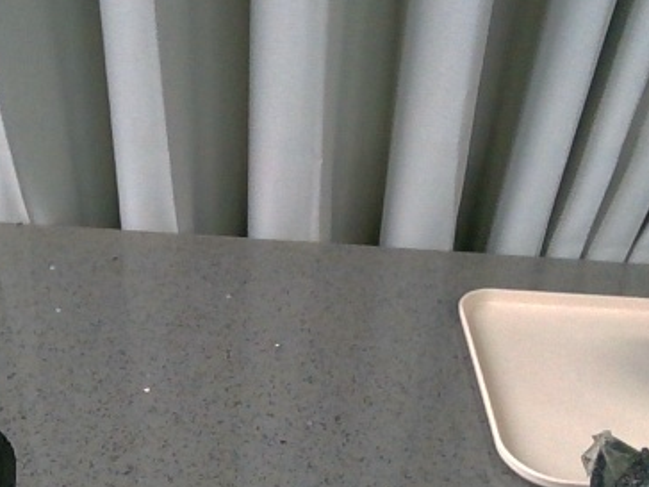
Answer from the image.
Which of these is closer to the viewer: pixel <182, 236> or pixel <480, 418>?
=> pixel <480, 418>
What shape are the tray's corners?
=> Rounded
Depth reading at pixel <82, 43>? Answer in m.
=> 0.641 meters
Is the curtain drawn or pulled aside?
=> Drawn across, hanging in folds
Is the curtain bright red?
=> No, it's grey.
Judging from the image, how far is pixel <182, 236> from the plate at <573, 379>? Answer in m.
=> 0.378 meters
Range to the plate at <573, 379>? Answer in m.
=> 0.531 meters
